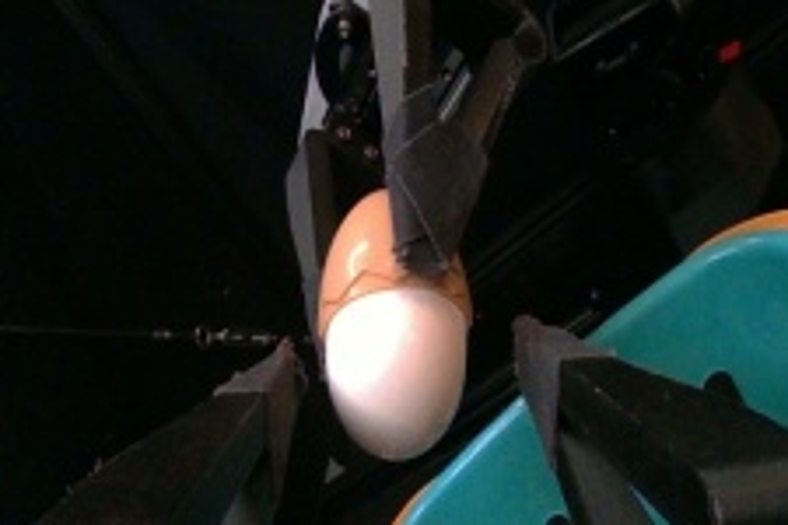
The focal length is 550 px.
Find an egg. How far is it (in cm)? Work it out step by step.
Position in the image: (394, 337)
Endpoints: (320, 323), (467, 323)
Apparent size = 467 - 320 = 147 px
True size ≈ 4.2 cm
Distance from the camera = focal length · true size / apparent size = 550 · 4.2 / 147 = 15.7 cm
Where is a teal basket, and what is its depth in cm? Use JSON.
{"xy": [765, 309], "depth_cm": 24.4}
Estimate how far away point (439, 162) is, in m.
0.150
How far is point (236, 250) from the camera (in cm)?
72.2
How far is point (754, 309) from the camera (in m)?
0.247
